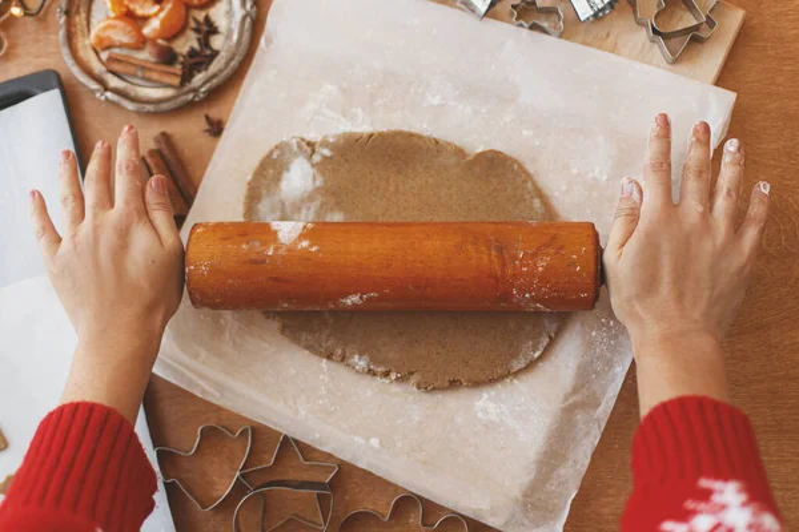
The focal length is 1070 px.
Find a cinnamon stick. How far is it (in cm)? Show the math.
Pixel: (171, 185)
Edges: (151, 149), (185, 218)
Span in pixels = √((185 − 151)² + (218 − 149)²) = 77 px
True span ≈ 6.0 cm
Distance from the camera = focal length × true span / span in pixels = 1070 × 6.0 / 77 = 83.4 cm
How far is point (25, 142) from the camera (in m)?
0.850
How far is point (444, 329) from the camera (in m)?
0.792
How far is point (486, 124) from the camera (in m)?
0.818
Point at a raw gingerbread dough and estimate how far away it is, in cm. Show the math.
Pixel: (404, 198)
Edges: (305, 140), (505, 374)
Span in pixels = √((505 − 305)² + (374 − 140)²) = 308 px
True span ≈ 23.0 cm
Distance from the camera = focal length × true span / span in pixels = 1070 × 23.0 / 308 = 79.9 cm
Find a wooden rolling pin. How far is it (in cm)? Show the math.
Pixel: (394, 266)
Edges: (187, 266), (598, 266)
Span in pixels = 598 − 187 = 411 px
True span ≈ 28.7 cm
Distance from the camera = focal length × true span / span in pixels = 1070 × 28.7 / 411 = 74.7 cm
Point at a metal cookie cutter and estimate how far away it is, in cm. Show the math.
Pixel: (195, 450)
Edges: (180, 490), (249, 426)
Span in pixels = √((249 − 180)² + (490 − 426)²) = 94 px
True span ≈ 7.0 cm
Distance from the camera = focal length × true span / span in pixels = 1070 × 7.0 / 94 = 79.7 cm
